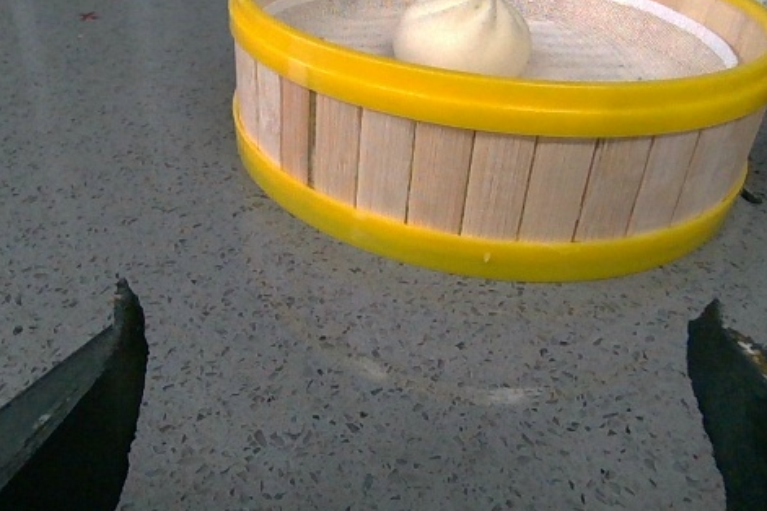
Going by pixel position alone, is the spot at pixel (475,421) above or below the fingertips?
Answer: Below
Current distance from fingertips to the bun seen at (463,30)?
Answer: Roughly 181 millimetres
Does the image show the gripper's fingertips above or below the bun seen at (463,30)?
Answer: Below
